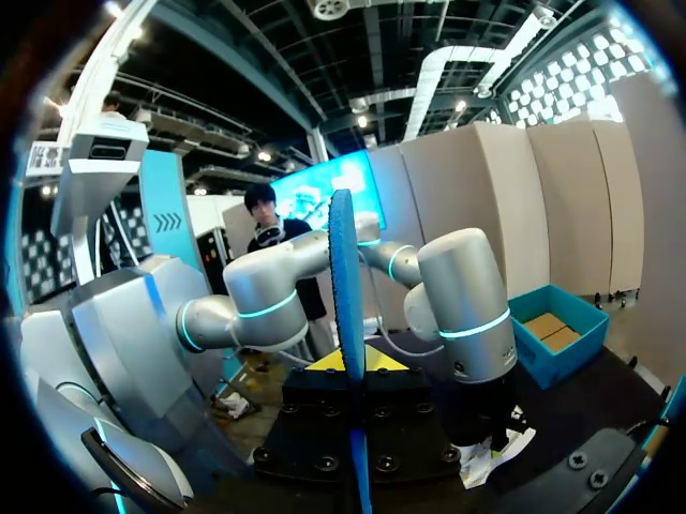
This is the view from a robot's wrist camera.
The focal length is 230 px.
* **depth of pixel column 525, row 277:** 5.3 feet.
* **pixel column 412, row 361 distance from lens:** 2.6 feet.
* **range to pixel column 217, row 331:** 1.2 feet.
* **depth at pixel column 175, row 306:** 1.2 feet.
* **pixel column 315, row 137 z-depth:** 16.5 feet.
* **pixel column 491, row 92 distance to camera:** 12.6 feet.
